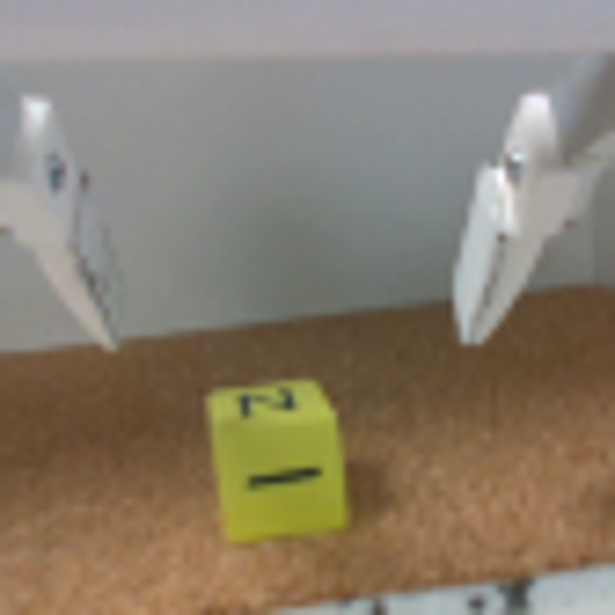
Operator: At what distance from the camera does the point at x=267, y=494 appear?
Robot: approx. 8 inches
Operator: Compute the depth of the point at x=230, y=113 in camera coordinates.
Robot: approx. 18 inches
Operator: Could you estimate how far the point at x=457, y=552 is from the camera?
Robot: approx. 8 inches
